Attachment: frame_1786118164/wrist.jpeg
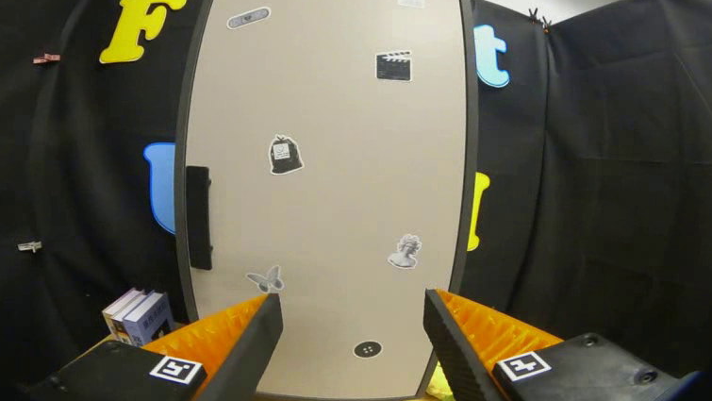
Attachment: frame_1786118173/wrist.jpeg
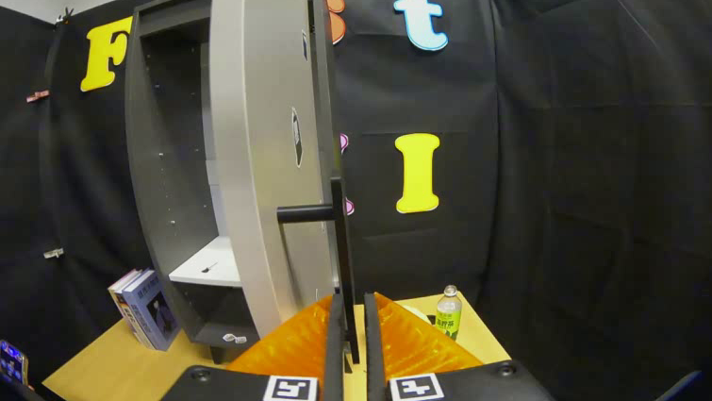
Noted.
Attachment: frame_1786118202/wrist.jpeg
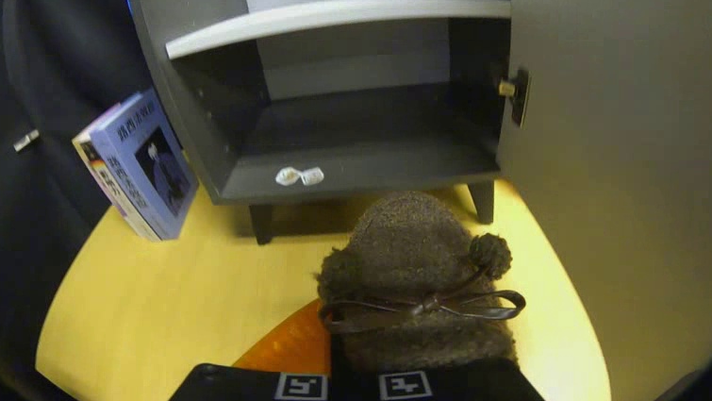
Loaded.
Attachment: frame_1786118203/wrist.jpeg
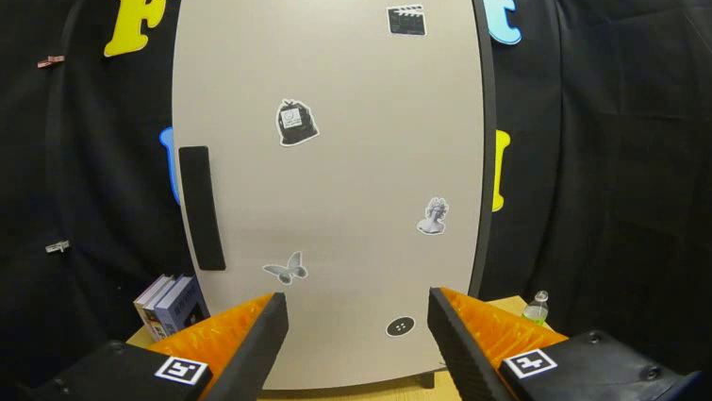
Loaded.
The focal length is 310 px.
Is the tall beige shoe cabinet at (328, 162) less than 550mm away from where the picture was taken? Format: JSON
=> {"estimate": true}
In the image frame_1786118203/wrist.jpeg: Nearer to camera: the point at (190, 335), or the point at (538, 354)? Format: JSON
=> {"estimate": "point at (538, 354)"}
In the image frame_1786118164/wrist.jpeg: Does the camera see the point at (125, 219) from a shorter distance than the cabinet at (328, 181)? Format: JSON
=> {"estimate": false}
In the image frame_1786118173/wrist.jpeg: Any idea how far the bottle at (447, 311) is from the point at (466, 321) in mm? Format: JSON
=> {"estimate_mm": 157}
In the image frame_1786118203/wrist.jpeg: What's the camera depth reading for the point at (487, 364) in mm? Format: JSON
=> {"estimate_mm": 84}
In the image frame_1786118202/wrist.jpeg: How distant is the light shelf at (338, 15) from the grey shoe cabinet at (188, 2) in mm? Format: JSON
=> {"estimate_mm": 199}
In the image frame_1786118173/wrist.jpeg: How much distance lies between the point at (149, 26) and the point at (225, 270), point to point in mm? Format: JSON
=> {"estimate_mm": 594}
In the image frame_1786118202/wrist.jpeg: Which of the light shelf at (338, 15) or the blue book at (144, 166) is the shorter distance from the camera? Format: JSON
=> {"estimate": "light shelf"}
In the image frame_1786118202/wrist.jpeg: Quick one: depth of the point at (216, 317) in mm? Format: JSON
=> {"estimate_mm": 362}
